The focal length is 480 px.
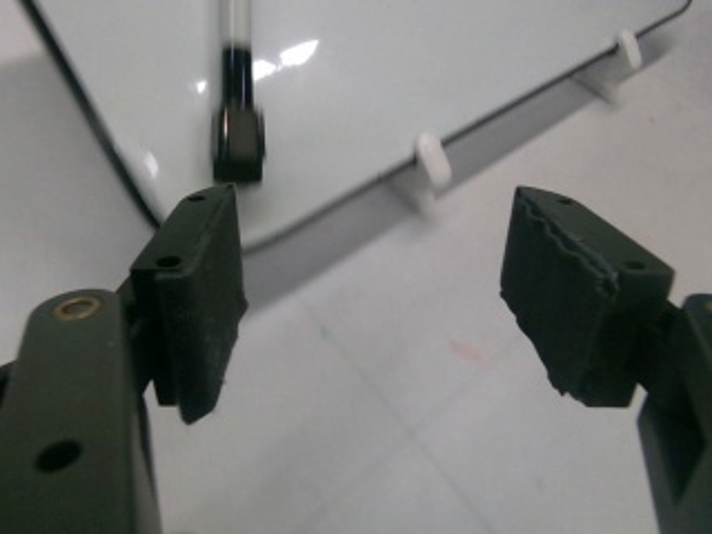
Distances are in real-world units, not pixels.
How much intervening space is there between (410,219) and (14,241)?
0.556 feet

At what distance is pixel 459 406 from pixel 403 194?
102 millimetres

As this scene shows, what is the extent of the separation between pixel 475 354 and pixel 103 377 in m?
0.16

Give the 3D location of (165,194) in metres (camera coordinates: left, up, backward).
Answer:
(0.061, 0.023, -0.154)

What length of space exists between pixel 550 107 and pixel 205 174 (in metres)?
0.23

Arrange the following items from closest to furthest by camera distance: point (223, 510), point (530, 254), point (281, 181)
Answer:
point (530, 254) < point (223, 510) < point (281, 181)

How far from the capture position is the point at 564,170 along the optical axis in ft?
0.87

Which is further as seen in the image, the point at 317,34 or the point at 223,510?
the point at 317,34

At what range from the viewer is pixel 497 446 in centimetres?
17.6

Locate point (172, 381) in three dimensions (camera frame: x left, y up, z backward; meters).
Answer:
(0.033, -0.020, -0.085)

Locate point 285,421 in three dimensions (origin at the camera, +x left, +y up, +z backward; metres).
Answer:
(0.025, -0.054, -0.169)

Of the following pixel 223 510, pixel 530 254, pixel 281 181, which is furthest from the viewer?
pixel 281 181

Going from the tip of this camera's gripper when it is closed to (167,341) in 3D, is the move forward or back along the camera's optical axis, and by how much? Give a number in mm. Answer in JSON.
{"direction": "back", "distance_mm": 27}

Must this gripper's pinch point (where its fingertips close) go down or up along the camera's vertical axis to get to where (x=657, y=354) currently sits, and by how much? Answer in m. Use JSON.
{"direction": "down", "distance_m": 0.019}

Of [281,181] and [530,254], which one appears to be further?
[281,181]

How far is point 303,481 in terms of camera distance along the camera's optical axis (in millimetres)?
159

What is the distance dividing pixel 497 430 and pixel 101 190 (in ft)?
0.64

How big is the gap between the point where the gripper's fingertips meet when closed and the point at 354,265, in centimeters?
10.2

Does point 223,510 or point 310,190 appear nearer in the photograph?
point 223,510

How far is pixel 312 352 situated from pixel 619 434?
0.397 ft

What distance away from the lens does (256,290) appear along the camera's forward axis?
19.6cm

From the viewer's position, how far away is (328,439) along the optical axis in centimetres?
16.8

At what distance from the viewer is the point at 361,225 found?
0.22 meters

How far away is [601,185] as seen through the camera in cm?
26.4

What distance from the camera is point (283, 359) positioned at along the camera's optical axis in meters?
0.18

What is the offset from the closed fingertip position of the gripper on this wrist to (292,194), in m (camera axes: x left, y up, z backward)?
(0.026, 0.022, -0.070)

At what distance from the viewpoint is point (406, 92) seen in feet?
0.67
